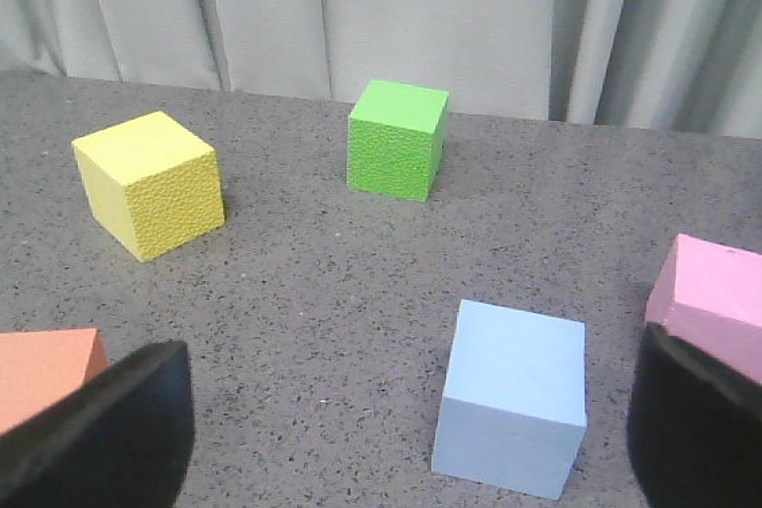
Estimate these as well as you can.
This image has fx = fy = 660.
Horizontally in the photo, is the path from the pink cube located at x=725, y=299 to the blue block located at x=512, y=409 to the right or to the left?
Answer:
left
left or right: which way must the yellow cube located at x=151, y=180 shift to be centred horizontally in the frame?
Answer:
right
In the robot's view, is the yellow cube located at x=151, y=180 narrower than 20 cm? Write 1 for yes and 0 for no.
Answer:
1
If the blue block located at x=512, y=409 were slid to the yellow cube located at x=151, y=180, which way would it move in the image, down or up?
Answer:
up
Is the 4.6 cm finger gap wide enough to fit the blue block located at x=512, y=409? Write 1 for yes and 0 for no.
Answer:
0
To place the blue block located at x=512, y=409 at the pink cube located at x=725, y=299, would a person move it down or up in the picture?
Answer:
up
